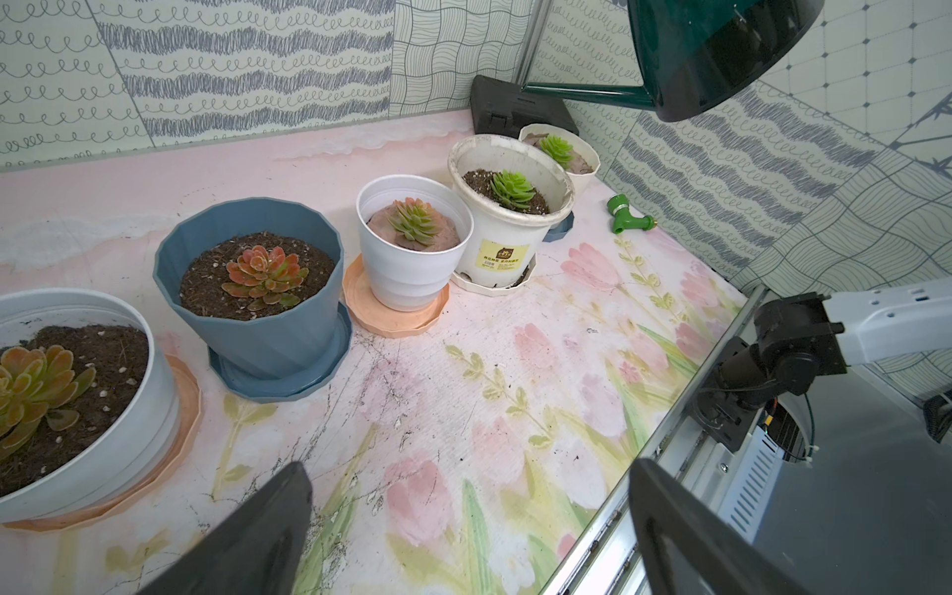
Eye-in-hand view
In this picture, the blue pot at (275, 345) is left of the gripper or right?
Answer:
left
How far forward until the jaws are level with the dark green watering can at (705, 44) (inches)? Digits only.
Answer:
13.7
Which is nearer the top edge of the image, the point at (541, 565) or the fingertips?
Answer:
the fingertips
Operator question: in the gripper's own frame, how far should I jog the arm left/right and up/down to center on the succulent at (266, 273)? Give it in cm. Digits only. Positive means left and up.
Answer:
(17.8, -3.2)
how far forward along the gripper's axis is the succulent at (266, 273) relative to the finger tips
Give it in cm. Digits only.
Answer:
20.5
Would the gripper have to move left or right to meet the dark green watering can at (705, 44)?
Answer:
right
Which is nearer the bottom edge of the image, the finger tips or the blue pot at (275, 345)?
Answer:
the finger tips
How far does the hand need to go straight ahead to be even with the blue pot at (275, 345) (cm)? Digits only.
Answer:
16.5
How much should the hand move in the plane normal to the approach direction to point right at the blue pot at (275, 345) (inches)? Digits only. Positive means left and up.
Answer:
(6.3, -3.0)
